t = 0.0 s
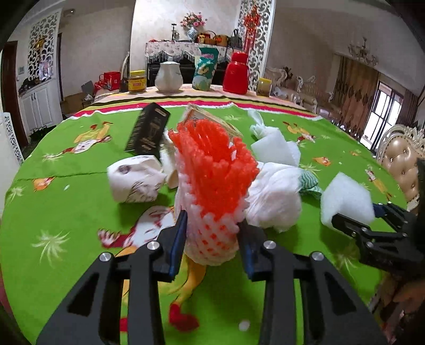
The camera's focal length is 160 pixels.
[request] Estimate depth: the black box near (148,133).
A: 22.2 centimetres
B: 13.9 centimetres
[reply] A
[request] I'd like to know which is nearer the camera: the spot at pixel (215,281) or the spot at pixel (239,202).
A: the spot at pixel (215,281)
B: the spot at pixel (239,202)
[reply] B
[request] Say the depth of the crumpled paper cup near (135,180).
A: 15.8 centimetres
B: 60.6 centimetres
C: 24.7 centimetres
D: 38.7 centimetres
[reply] A
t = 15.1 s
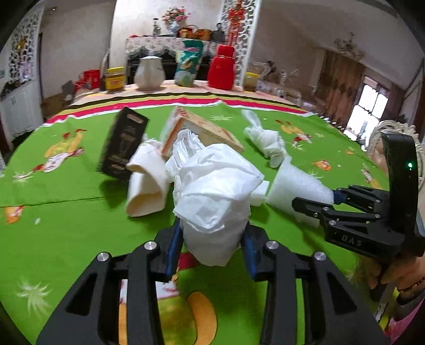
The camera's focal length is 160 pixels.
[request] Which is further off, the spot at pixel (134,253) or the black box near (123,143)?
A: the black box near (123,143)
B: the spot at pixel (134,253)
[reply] A
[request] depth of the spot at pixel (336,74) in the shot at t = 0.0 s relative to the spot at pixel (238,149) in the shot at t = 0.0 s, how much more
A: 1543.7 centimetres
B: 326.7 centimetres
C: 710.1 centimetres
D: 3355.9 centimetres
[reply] B
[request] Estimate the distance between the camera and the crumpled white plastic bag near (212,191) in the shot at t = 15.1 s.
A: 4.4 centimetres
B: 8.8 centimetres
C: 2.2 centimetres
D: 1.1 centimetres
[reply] B
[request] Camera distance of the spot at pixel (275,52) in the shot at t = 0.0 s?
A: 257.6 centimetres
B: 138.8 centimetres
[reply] A
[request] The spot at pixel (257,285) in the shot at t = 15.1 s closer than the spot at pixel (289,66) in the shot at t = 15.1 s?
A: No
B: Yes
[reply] B
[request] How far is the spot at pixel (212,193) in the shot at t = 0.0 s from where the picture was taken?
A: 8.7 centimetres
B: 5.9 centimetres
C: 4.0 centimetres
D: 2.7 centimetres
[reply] A
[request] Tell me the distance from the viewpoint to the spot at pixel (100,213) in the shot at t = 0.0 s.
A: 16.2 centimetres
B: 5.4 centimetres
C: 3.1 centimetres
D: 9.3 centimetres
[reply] A
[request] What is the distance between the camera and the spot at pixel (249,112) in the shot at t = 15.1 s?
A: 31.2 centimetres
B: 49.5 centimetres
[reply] A
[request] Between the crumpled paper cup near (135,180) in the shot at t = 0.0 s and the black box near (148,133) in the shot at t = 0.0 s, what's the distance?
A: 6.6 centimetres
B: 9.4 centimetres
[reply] B
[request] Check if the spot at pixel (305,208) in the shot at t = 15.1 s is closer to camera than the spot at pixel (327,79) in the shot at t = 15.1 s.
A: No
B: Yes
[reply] B
